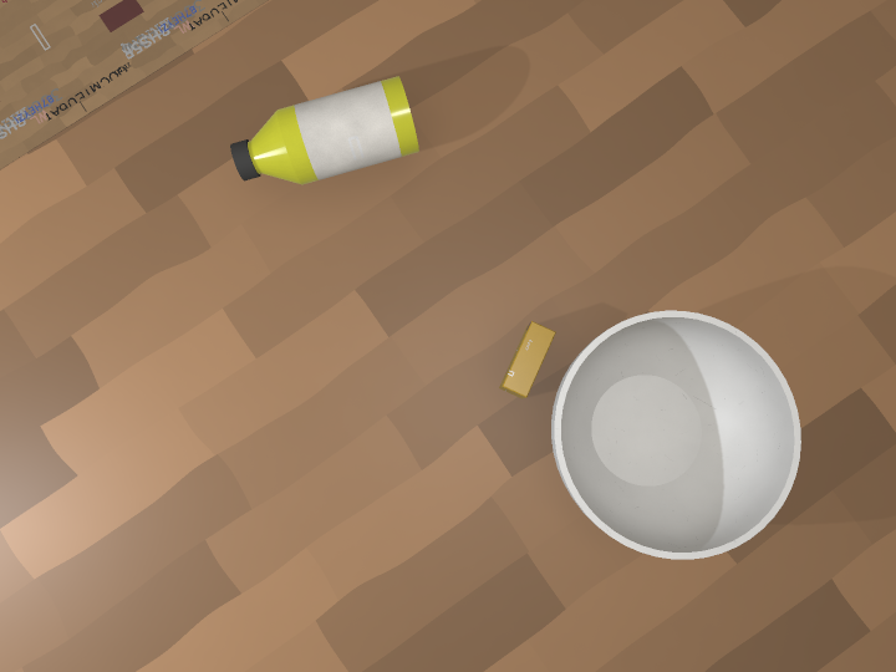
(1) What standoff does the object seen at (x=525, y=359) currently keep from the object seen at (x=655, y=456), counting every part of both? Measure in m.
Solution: 0.020
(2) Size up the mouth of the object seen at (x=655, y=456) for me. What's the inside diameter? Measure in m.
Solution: 0.162
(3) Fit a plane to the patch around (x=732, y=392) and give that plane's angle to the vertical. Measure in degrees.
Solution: 36
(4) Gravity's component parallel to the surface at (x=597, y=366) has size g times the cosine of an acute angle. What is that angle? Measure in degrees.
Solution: 39
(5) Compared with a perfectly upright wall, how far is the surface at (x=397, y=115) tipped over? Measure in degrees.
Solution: 68
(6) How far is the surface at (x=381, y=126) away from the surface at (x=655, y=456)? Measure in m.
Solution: 0.337
